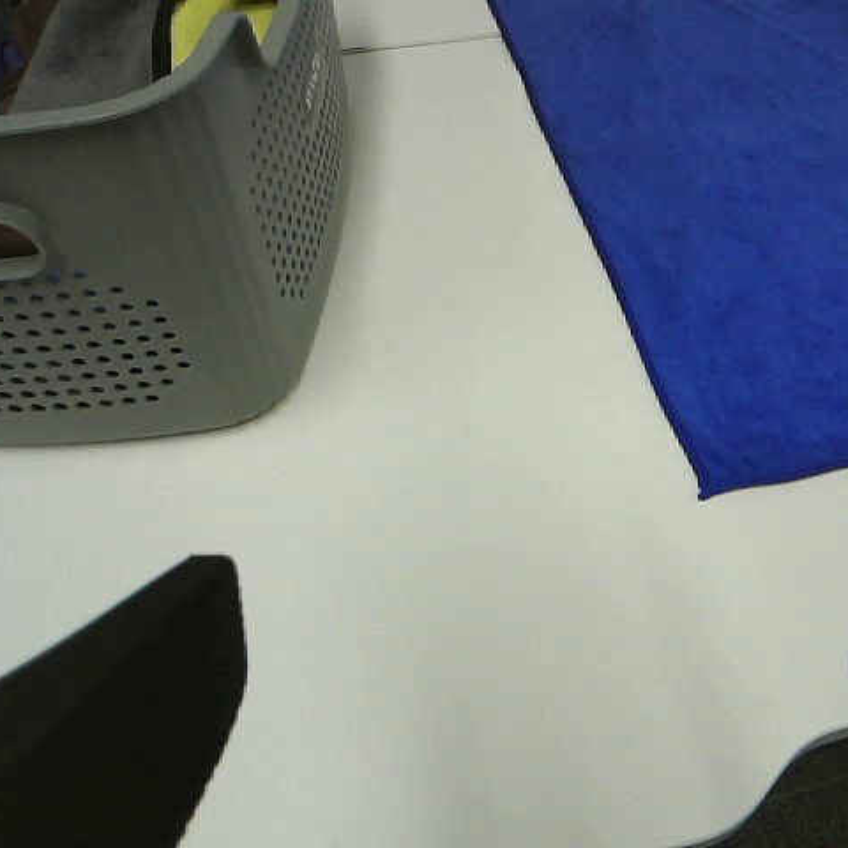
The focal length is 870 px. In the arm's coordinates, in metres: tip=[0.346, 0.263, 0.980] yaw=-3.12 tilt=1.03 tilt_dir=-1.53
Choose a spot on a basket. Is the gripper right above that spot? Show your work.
Basket: pixel (158, 265)
Going straight down, the gripper lands: below the picture
Error right in the picture ≈ -0.160 m
Error up in the picture ≈ 0.211 m
Picture right, in the arm's axes = (cos(yaw), sin(yaw)) = (cos(-3.12), sin(-3.12)) = (-1.000, -0.022)
Picture up, in the arm's axes = (-sin(yaw), cos(yaw)) = (0.022, -1.000)
Move = error right · picture right + error up · picture up = -0.160 · (-1.000, -0.022) + 0.211 · (0.022, -1.000) = (0.165, -0.207) m
New position = tip + move = (0.346, 0.263) + (0.165, -0.207) = (0.511, 0.056) m
Length of the move = √(0.165² + (-0.207)²) = 0.265 m
Lined up (within 0.02 m)? 0.265 ≥ 0.02, so no
